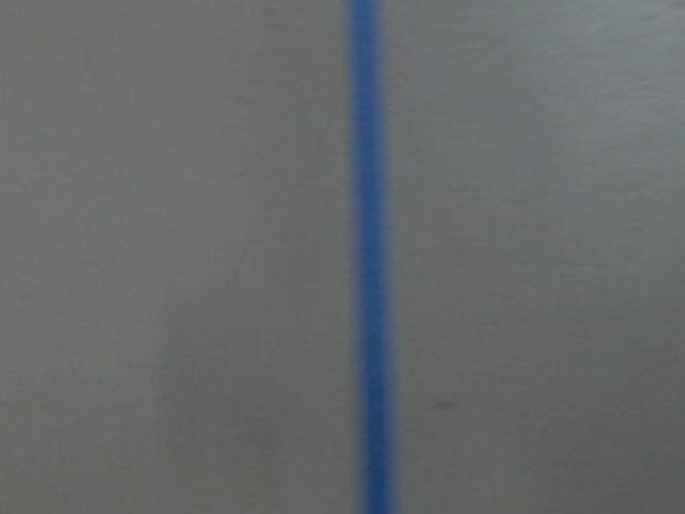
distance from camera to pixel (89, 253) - 33.4 centimetres
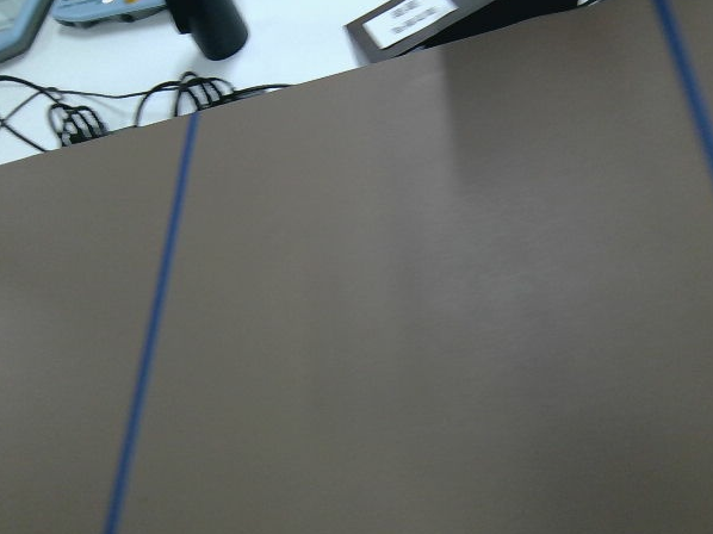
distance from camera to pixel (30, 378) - 45.2 centimetres
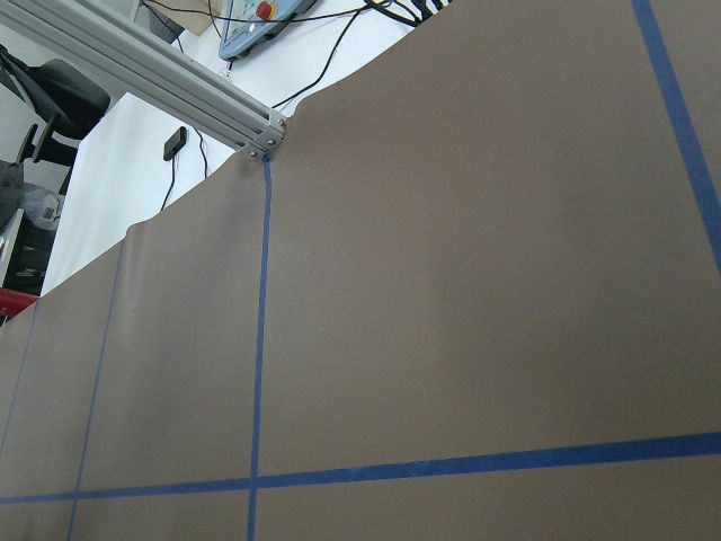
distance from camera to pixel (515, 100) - 40.0 centimetres
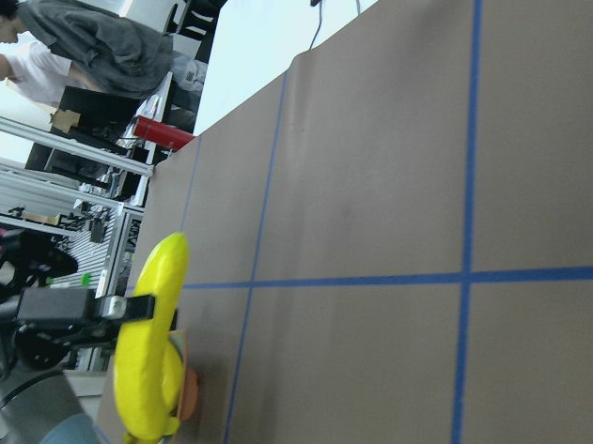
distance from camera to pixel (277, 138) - 77.6 centimetres
